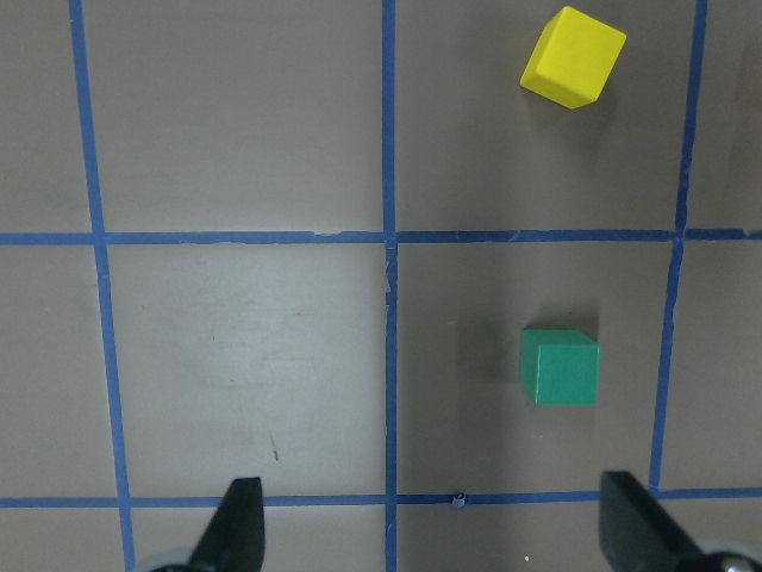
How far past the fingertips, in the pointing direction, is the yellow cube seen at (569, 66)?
9.8 inches
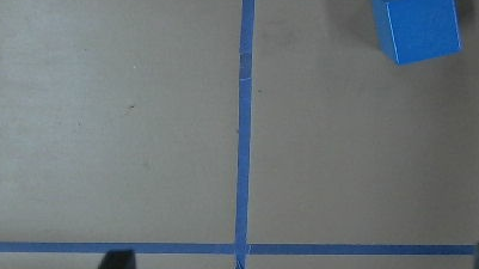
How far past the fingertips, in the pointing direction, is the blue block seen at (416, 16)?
9.7 inches
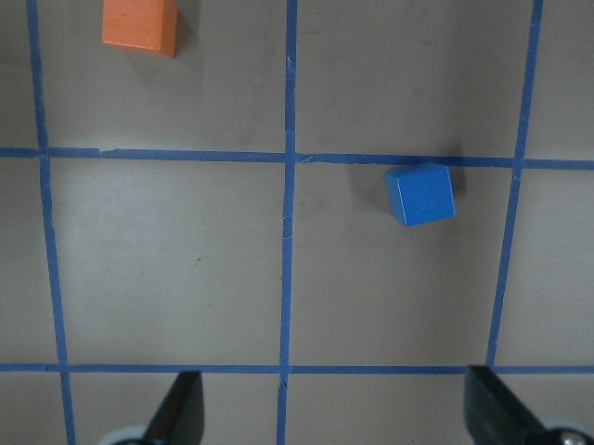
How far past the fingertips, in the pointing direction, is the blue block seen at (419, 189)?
9.7 inches
